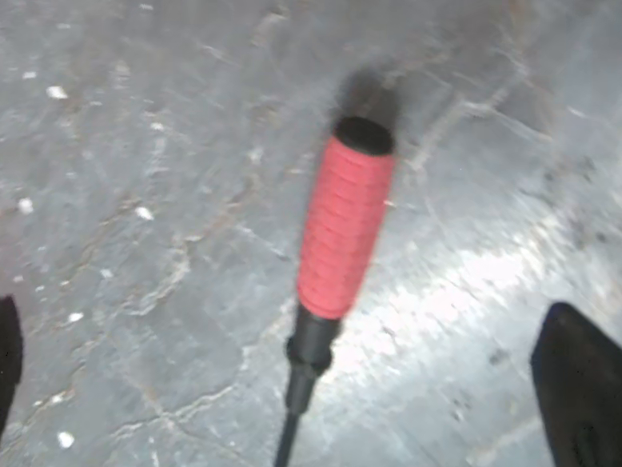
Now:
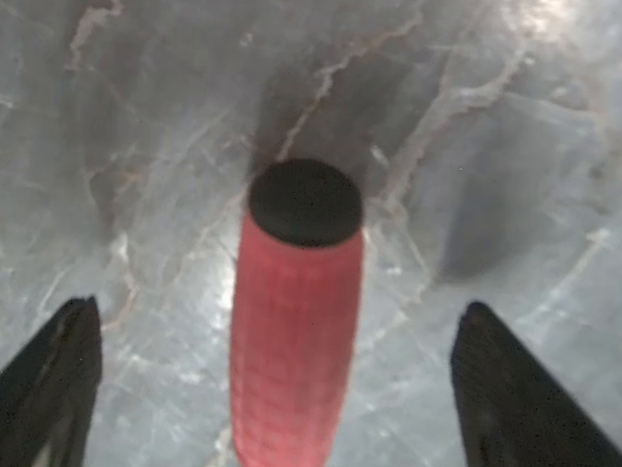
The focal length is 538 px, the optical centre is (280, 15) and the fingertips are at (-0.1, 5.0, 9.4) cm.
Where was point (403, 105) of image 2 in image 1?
[432, 105]
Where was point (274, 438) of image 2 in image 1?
[320, 270]
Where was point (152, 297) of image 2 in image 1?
[265, 192]
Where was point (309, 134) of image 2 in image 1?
[376, 110]
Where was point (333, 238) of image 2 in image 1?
[378, 153]
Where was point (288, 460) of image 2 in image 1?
[326, 289]
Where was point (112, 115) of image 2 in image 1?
[269, 74]
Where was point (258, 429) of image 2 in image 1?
[312, 264]
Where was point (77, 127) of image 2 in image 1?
[249, 77]
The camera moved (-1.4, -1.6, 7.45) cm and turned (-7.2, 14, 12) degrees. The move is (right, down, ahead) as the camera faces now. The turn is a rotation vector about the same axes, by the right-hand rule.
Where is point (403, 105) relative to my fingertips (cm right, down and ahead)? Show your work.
Same point in image 1: (432, 105)
Lens distortion: small
Corrected for the turn = (432, 105) rotated by (7.2, -14, -12) degrees = (304, 16)
Shift in x = 304 - 403 = -99 px
Pixels from centre = 304 - 280 = 24 px
Depth = (focal length · move right - pixels from centre · move ahead) / shift = (538 · (-1.4) - 24 · 7.45) / (-99) = (-753.2 - 178.8) / (-99) = -932 / (-99) = 9.4 cm
Right of the camera = (x - centre x) · depth / focal length = (403 - 280) · 9.4 / 538 = 2.1 cm
Down from the camera = (y - centre y) · depth / focal length = (105 - 15) · 9.4 / 538 = 1.6 cm
Offset = (right, down, depth) - fingertips = (2.1, 1.6, 9.4) - (-0.1, 5.0, 9.4) = (2.2, -3.4, 0.0) cm
Between the fingers? no
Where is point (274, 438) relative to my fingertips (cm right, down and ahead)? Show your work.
Same point in image 1: (320, 270)
Lens distortion: small
Corrected for the turn = (320, 270) rotated by (7.2, -14, -12) degrees = (233, 192)
Shift in y = 192 - 438 = -246 px
Pixels from centre = 192 - 15 = 177 px
Depth = (focal length · move down - pixels from centre · move ahead) / shift = (538 · (-1.6) - 177 · 7.45) / (-246) = (-860.8 - 1318.65) / (-246) = -2179.45 / (-246) = 8.9 cm
Right of the camera ≈ -0.1 cm
Down from the camera ≈ 6.5 cm
Offset = (right, down, depth) - fingertips = (-0.1, 6.5, 8.9) - (-0.1, 5.0, 9.4) = (0.0, 1.5, -0.5) cm
Between the fingers? maybe
